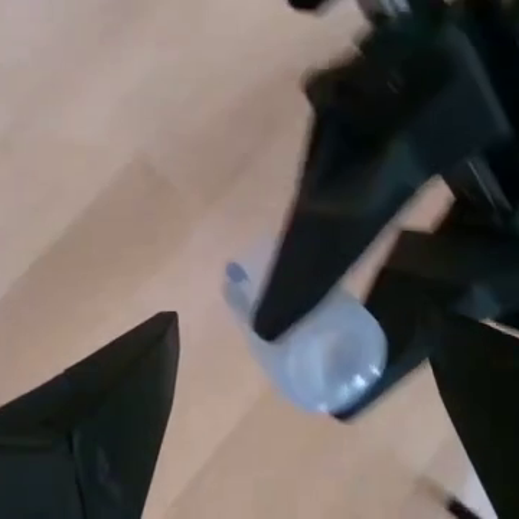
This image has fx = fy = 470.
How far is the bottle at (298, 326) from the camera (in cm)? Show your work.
True span ≈ 3.0 cm
Edges: (259, 362), (341, 289)
Apparent span = √((341 - 259)² + (362 - 289)²) = 110 px
Distance from the camera = focal length · true span / apparent span = 470 · 3.0 / 110 = 12.8 cm
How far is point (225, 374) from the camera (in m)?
0.266
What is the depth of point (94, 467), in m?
0.066
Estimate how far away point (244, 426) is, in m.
0.273
